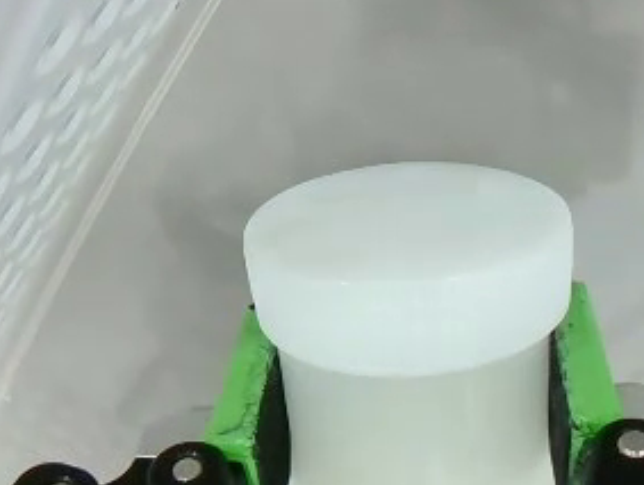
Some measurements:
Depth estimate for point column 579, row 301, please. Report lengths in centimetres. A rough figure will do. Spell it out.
Fourteen centimetres
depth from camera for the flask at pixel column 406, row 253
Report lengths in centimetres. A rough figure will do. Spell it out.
Twelve centimetres
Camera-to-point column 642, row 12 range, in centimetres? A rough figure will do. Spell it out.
Thirteen centimetres
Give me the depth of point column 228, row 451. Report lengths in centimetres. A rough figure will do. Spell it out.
Eleven centimetres
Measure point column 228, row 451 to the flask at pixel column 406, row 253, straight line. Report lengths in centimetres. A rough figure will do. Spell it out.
Four centimetres
